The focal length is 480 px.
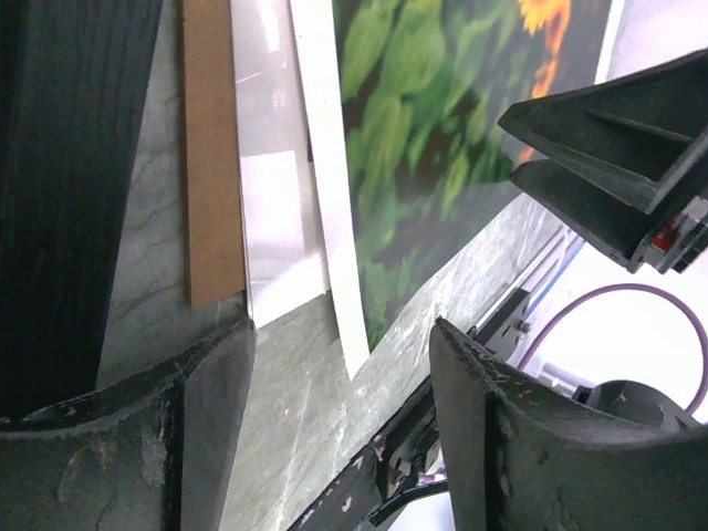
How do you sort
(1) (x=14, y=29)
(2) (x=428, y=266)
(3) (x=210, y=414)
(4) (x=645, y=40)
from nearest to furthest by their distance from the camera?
(1) (x=14, y=29) < (3) (x=210, y=414) < (2) (x=428, y=266) < (4) (x=645, y=40)

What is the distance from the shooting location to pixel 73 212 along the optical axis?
75 mm

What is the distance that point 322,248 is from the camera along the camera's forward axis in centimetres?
16.6

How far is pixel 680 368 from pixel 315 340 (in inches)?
21.09

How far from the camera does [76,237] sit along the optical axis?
0.252 feet

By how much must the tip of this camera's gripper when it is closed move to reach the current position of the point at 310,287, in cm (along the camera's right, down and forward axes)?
(-1.1, -1.1, 2.0)

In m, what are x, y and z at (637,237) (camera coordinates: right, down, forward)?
(0.144, -0.014, 0.239)

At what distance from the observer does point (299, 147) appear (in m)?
0.140

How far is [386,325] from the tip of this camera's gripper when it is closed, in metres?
0.071

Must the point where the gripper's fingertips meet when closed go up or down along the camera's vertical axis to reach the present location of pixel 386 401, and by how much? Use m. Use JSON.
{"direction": "down", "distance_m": 0.059}

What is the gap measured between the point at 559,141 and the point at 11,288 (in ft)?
0.668

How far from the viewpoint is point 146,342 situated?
0.413 ft

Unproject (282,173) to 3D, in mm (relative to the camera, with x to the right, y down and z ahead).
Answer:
(-21, -27, 139)

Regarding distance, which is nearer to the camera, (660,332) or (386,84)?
(386,84)

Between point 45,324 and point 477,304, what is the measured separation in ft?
0.959

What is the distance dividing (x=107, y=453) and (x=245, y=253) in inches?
3.20

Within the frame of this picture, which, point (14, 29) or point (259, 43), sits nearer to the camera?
point (14, 29)

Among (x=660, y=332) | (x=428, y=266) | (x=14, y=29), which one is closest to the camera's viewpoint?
(x=14, y=29)

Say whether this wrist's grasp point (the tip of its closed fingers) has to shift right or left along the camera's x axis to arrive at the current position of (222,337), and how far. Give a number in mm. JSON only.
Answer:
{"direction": "left", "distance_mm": 28}

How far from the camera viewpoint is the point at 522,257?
382 mm

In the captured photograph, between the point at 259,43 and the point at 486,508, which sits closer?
the point at 486,508

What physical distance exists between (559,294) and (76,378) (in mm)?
525

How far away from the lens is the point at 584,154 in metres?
0.196

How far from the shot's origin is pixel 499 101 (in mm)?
233

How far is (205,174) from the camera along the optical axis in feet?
0.390

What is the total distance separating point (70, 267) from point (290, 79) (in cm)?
7.7

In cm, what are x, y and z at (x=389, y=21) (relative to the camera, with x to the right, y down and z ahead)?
(1.1, -7.7, 15.0)
